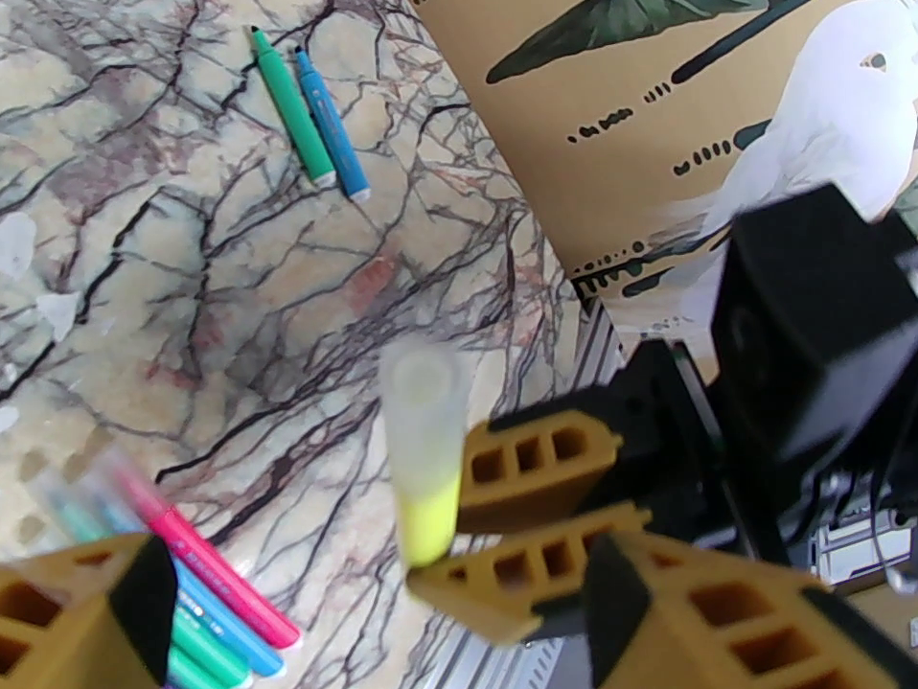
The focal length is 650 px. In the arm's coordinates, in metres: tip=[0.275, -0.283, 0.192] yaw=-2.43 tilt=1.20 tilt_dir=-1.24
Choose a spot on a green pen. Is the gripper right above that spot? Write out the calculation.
Green pen: at (185, 672)
Where the gripper would land: (25, 554)
Offset right in the picture ≈ 0.069 m
Offset up in the picture ≈ -0.041 m
Picture right, in the arm's axes = (cos(yaw), sin(yaw)) = (cos(-2.43), sin(-2.43)) = (-0.757, -0.653)
Picture up, in the arm's axes = (-sin(yaw), cos(yaw)) = (0.653, -0.757)
Move = offset right * picture right + offset up * picture up = 0.069 * (-0.757, -0.653) + (-0.041) * (0.653, -0.757) = (-0.079, -0.014) m
Goal = tip + move = (0.275, -0.283) + (-0.079, -0.014) = (0.196, -0.297) m
Distance to move = sqrt((-0.079)^2 + (-0.014)^2) = 0.080 m
Lined up (within 0.02 m)? 0.080 >= 0.02, so no
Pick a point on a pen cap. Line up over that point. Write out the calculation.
Pen cap: at (415, 413)
Where the gripper would land: (25, 554)
Offset right in the picture ≈ 0.012 m
Offset up in the picture ≈ 0.024 m
Picture right, in the arm's axes = (cos(yaw), sin(yaw)) = (cos(-2.43), sin(-2.43)) = (-0.757, -0.653)
Picture up, in the arm's axes = (-sin(yaw), cos(yaw)) = (0.653, -0.757)
Move = offset right * picture right + offset up * picture up = 0.012 * (-0.757, -0.653) + 0.024 * (0.653, -0.757) = (0.007, -0.026) m
Goal = tip + move = (0.275, -0.283) + (0.007, -0.026) = (0.282, -0.309) m
Distance to move = sqrt(0.007^2 + (-0.026)^2) = 0.027 m
Lined up before the move (within 0.02 m)? 0.027 >= 0.02, so no
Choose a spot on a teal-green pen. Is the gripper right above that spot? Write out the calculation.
Teal-green pen: at (279, 82)
Where the gripper would land: (25, 554)
Offset right in the picture ≈ 0.093 m
Offset up in the picture ≈ 0.307 m
Picture right, in the arm's axes = (cos(yaw), sin(yaw)) = (cos(-2.43), sin(-2.43)) = (-0.757, -0.653)
Picture up, in the arm's axes = (-sin(yaw), cos(yaw)) = (0.653, -0.757)
Move = offset right * picture right + offset up * picture up = 0.093 * (-0.757, -0.653) + 0.307 * (0.653, -0.757) = (0.130, -0.293) m
Goal = tip + move = (0.275, -0.283) + (0.130, -0.293) = (0.405, -0.576) m
Distance to move = sqrt(0.130^2 + (-0.293)^2) = 0.321 m
Lined up (within 0.02 m)? 0.321 >= 0.02, so no
